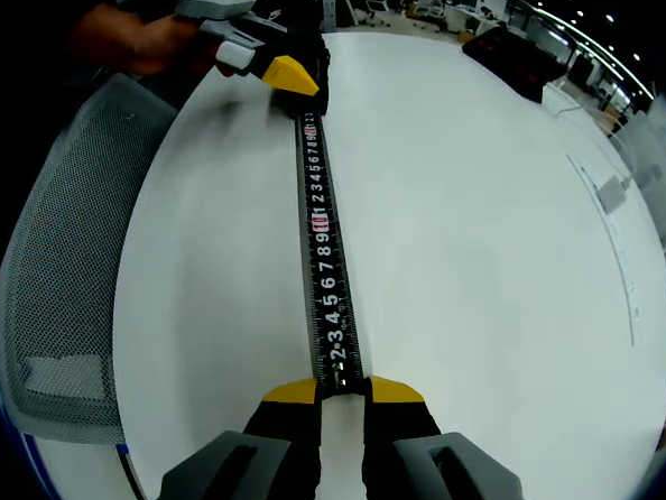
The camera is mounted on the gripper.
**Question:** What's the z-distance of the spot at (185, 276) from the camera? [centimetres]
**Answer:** Close to 15.2 centimetres.

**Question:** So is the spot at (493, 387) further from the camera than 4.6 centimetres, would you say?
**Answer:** Yep.

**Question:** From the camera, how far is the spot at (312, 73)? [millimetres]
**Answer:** Roughly 177 millimetres from the viewpoint.

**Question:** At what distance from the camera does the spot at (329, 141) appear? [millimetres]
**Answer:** 195 millimetres from the camera.

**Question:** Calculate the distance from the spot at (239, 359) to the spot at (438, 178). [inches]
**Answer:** Roughly 7.8 inches in a straight line.

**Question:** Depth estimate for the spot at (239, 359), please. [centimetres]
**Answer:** Approximately 12.9 centimetres.

